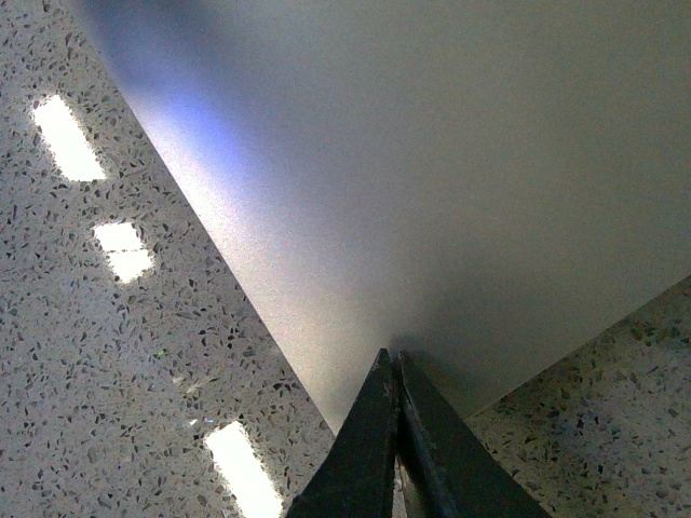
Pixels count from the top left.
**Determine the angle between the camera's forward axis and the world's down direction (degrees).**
about 11 degrees

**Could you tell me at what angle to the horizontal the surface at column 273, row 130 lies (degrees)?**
about 17 degrees

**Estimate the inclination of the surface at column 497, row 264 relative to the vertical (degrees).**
about 78 degrees

